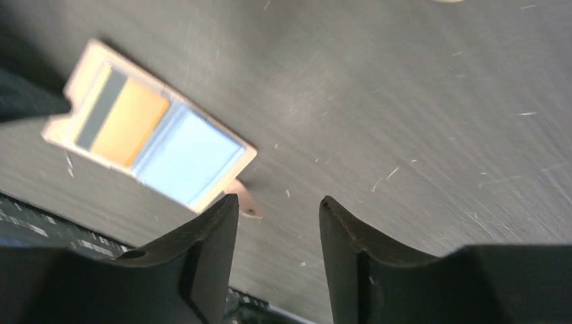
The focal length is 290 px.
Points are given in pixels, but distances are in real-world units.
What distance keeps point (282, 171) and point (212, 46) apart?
0.447ft

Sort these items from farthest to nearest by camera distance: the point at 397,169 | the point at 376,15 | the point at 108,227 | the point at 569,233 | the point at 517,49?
the point at 569,233 > the point at 108,227 > the point at 397,169 > the point at 517,49 > the point at 376,15

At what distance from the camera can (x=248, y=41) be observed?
23.0 cm

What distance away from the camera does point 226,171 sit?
0.972ft

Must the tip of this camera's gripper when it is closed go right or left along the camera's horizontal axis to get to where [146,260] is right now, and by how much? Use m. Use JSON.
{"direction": "left", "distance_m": 0.027}

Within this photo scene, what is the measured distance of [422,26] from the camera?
0.761 ft

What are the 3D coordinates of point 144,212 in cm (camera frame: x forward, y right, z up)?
(32.2, -15.3, -5.2)

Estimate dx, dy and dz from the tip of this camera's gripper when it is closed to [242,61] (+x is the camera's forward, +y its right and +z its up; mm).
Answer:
(89, -30, 104)

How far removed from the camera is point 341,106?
0.27 metres

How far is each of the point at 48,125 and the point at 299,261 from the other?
30.8 centimetres

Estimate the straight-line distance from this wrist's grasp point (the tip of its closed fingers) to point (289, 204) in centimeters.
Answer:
18.2

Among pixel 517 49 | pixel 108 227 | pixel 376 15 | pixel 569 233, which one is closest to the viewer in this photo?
pixel 376 15

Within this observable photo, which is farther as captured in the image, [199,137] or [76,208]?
[76,208]

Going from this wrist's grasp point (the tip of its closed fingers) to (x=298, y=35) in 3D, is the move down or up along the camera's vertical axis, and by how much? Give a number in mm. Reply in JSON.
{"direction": "up", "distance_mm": 121}

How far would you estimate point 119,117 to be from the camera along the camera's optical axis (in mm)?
255

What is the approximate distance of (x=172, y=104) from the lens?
0.25 metres

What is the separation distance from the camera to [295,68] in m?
0.24

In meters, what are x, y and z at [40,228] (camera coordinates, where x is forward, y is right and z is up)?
(0.325, -0.273, -0.071)

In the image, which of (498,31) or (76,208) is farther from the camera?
(76,208)

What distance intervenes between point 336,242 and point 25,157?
319mm

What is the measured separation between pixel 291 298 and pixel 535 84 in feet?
1.28

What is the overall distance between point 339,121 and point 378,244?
20.4 centimetres

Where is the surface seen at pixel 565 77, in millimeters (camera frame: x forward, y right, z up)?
(264, 259, 81)

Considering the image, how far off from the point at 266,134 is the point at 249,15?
0.337 ft

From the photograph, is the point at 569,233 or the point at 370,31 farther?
the point at 569,233

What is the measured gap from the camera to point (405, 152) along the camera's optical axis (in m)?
0.30

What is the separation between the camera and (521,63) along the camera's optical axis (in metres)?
0.25
